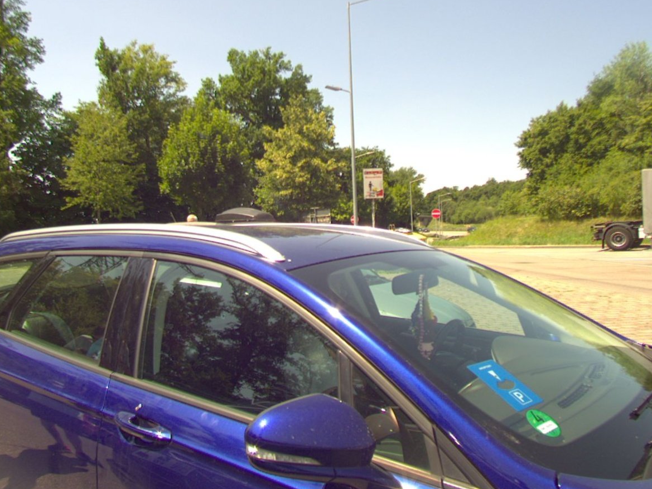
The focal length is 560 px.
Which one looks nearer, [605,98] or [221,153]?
[221,153]

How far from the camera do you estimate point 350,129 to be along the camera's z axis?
27.2 meters

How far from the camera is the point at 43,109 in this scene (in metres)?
41.1

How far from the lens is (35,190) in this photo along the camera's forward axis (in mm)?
38711

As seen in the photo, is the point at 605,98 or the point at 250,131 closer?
the point at 605,98

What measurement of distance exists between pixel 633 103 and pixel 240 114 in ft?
144

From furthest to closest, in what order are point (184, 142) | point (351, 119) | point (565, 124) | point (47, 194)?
point (565, 124), point (47, 194), point (184, 142), point (351, 119)

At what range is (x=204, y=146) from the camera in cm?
3394

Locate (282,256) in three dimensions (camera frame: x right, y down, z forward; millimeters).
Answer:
(-208, 54, 2579)

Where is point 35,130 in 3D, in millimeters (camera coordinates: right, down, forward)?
(-21203, -8066, 38438)

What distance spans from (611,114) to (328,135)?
1386 inches

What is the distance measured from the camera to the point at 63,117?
41.3 metres

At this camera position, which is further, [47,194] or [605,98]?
[605,98]

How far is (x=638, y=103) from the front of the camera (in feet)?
147

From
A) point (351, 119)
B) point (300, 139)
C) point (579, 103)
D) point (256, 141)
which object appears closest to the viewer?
point (300, 139)

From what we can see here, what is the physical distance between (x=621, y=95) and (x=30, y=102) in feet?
160

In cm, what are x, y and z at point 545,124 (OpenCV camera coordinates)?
(2019, -1095, 5391)

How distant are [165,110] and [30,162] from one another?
18.5 meters

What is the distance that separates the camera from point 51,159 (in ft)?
131

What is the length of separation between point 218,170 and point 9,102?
14.1 metres

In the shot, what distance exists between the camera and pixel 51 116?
40276mm

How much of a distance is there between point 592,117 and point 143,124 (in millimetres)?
38210

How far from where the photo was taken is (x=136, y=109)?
46013 millimetres
